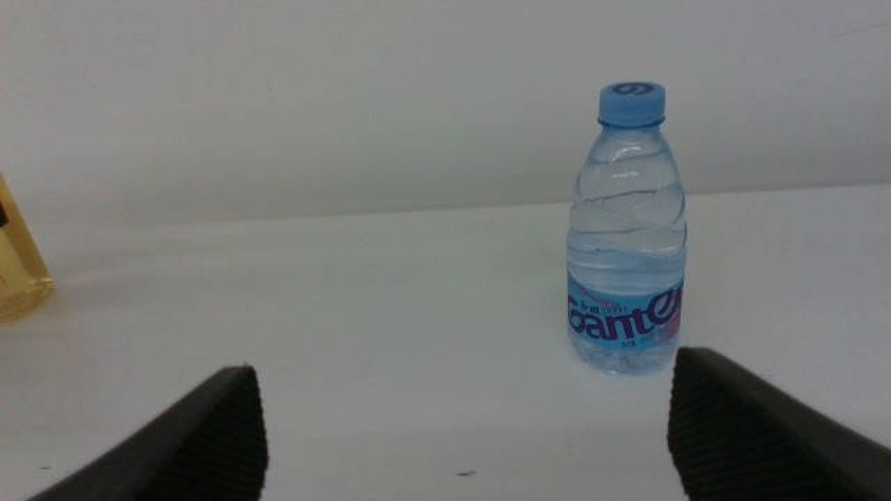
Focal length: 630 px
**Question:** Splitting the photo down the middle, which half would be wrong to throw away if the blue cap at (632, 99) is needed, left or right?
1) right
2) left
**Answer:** 1) right

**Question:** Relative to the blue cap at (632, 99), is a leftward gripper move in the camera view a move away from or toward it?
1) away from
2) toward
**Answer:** 1) away from

